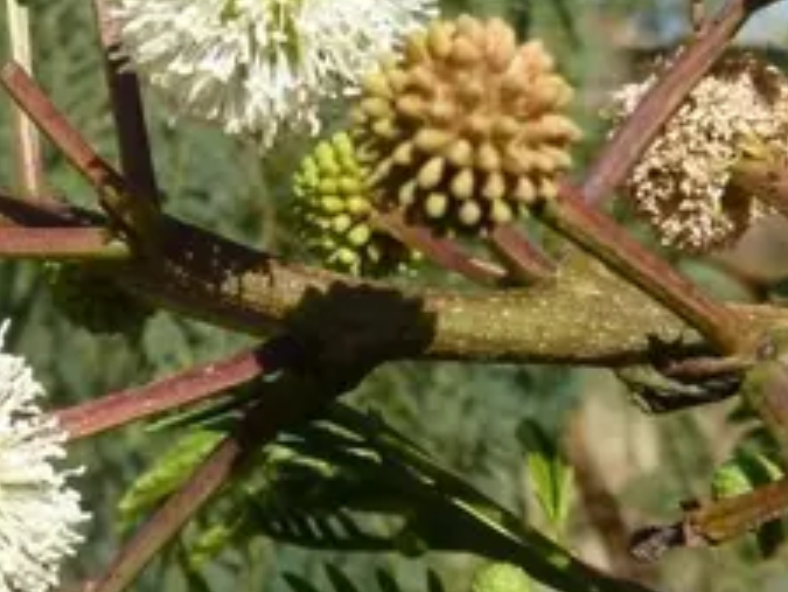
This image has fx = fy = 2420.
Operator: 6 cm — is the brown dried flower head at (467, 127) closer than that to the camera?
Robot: no
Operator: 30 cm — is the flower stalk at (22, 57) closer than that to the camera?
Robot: yes
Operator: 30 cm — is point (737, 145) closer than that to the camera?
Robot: yes
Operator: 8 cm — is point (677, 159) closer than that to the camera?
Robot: no
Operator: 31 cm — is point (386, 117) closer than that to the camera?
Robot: yes
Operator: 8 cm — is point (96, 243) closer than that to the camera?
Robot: no
